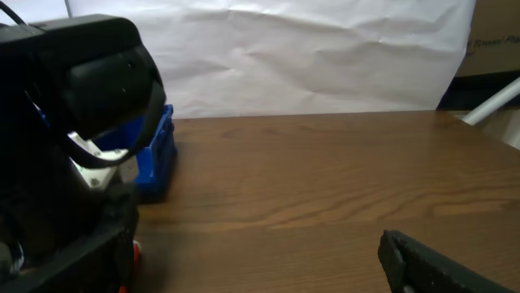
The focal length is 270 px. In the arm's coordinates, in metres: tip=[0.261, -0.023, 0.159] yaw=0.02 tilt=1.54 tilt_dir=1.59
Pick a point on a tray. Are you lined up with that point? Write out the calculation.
Tray: at (158, 155)
Where the gripper would land, going straight down: below the picture
Offset right in the picture: about -0.141 m
Offset up in the picture: about 0.240 m
Picture right, in the arm's axes = (cos(yaw), sin(yaw)) = (cos(0.02), sin(0.02)) = (1.000, 0.020)
Picture up, in the arm's axes = (-sin(yaw), cos(yaw)) = (-0.020, 1.000)
Move = offset right * picture right + offset up * picture up = -0.141 * (1.000, 0.020) + 0.240 * (-0.020, 1.000) = (-0.146, 0.237) m
Goal = tip + move = (0.261, -0.023) + (-0.146, 0.237) = (0.115, 0.214) m
Length of the move = sqrt((-0.146)^2 + 0.237^2) = 0.278 m
Lined up (within 0.02 m)? 0.278 >= 0.02, so no
